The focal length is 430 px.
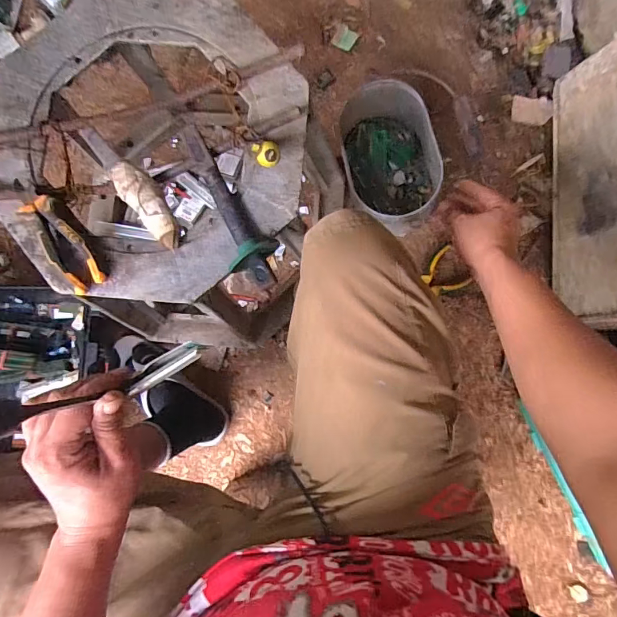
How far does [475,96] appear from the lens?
0.849 metres

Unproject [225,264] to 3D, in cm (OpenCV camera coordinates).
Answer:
(-9.6, -5.1, 49.6)

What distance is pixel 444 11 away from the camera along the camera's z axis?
2.927 feet

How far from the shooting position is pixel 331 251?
0.391 metres

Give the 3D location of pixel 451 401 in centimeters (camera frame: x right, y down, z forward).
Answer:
(12.5, 8.2, 37.5)

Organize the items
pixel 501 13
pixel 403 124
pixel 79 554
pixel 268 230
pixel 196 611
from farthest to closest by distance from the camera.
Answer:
1. pixel 501 13
2. pixel 403 124
3. pixel 268 230
4. pixel 196 611
5. pixel 79 554

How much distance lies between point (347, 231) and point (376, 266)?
0.045 meters

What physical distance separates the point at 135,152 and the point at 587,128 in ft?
2.832

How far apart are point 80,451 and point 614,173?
0.827 metres

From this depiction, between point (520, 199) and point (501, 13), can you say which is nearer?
point (520, 199)

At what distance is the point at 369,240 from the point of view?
0.393 meters

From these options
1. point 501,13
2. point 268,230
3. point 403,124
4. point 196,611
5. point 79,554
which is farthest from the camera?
point 501,13

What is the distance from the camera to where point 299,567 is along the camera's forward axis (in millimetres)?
323

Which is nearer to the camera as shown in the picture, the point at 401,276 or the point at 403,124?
the point at 401,276

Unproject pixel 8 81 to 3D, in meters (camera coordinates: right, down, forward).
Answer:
(-0.373, -0.281, 0.533)

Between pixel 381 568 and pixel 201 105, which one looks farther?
pixel 201 105

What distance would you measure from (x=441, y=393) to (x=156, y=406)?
0.570 meters

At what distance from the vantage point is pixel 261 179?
51.6 cm

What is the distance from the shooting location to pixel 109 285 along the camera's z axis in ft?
1.654

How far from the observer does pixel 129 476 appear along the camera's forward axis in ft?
1.064

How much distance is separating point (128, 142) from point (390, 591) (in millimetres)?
920

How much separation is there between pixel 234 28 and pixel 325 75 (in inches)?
15.75

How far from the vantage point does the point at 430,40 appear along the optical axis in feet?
2.829
